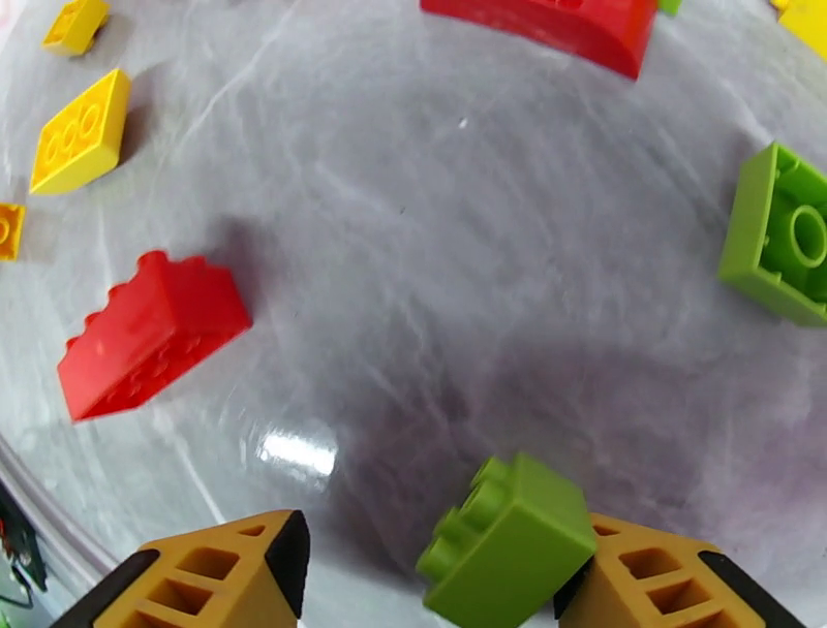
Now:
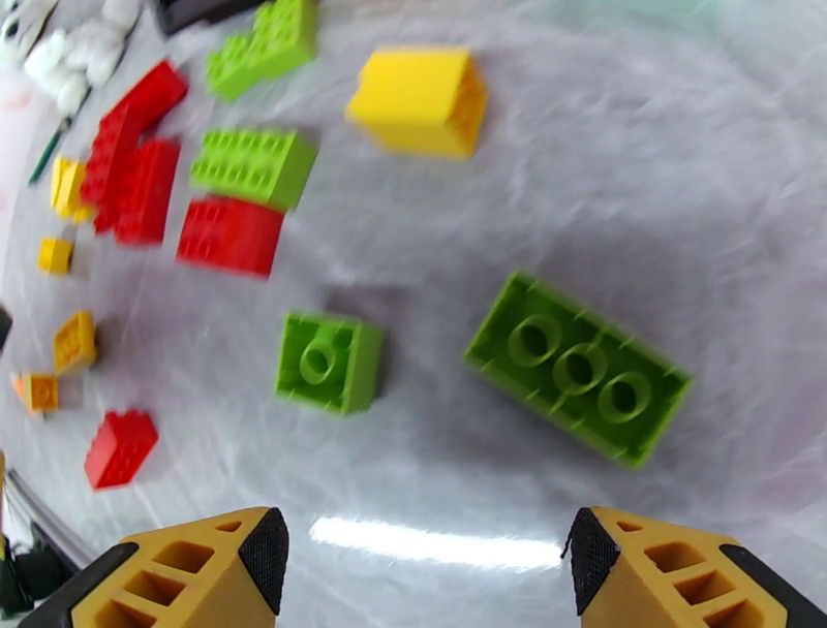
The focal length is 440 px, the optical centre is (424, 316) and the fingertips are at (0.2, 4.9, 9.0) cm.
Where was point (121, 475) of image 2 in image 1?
[134, 393]
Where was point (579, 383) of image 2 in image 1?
out of view
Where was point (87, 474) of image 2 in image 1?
[63, 387]
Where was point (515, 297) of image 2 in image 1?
out of view
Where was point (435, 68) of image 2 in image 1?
out of view
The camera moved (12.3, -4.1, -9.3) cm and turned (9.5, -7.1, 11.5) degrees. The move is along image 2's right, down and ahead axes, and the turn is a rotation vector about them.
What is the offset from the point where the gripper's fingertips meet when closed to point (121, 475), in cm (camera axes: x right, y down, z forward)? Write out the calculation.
Same point in image 1: (134, 393)
Lens distortion: too large to triangulate
Depth by eye ≈ 20.8 cm
Right of the camera ≈ -19.1 cm
Down from the camera ≈ 10.0 cm
Offset = (right, down, depth) - fingertips = (-19.1, 10.0, 20.8) - (0.2, 4.9, 9.0) = (-19.3, 5.1, 11.8) cm
Between the fingers? no
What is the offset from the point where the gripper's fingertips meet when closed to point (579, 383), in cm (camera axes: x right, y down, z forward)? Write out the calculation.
Same point in image 1: out of view, so can't triangulate
Depth by eye ≈ 12.1 cm
Right of the camera ≈ 4.5 cm
Down from the camera ≈ 1.9 cm
Offset = (right, down, depth) - fingertips = (4.5, 1.9, 12.1) - (0.2, 4.9, 9.0) = (4.3, -3.0, 3.1) cm
Between the fingers? no
